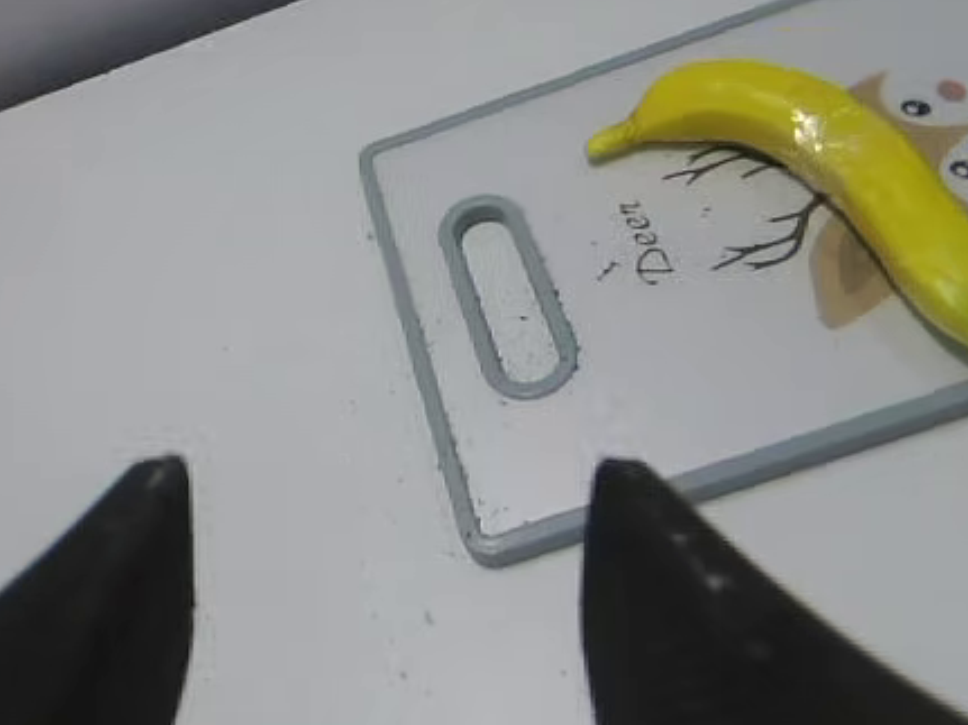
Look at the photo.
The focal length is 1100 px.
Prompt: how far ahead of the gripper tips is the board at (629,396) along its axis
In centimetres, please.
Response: 28 cm.

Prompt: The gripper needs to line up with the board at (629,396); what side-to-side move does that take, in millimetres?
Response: Something like 98 mm right.

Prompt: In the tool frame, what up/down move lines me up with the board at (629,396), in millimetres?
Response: It's 128 mm down.

